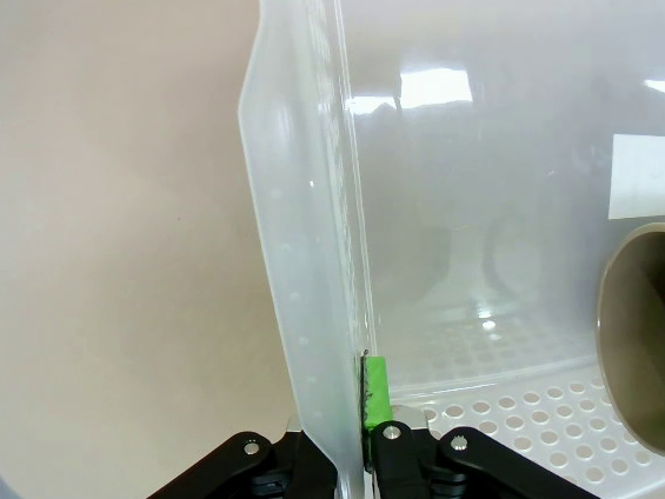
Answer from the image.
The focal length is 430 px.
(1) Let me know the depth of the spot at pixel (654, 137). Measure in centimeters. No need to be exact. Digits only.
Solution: 17
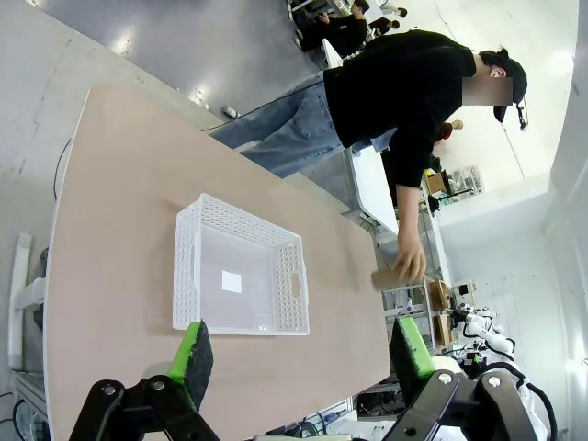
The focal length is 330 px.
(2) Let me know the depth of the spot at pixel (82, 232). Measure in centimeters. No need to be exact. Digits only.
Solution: 38
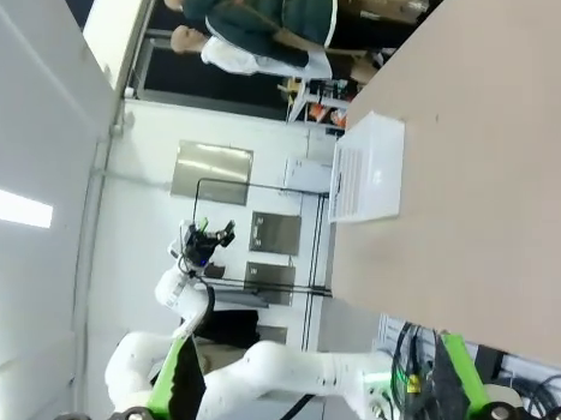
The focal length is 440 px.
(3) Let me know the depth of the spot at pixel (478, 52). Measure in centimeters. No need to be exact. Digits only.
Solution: 59
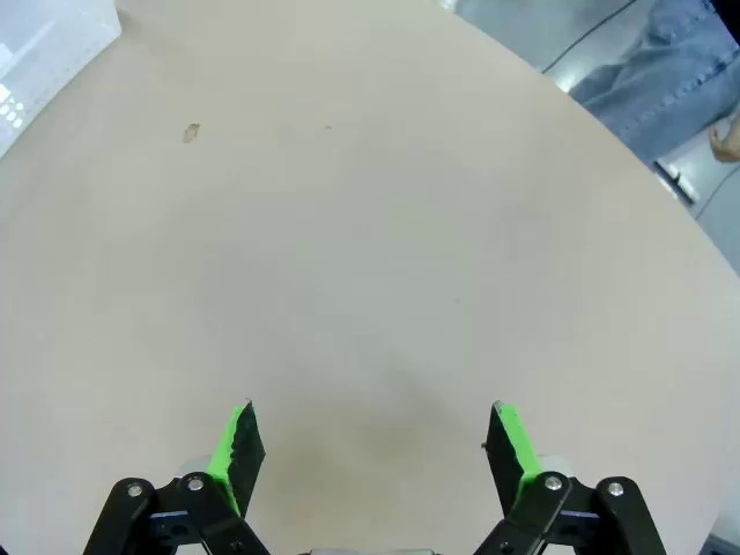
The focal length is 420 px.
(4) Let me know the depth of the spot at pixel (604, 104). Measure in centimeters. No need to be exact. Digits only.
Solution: 65
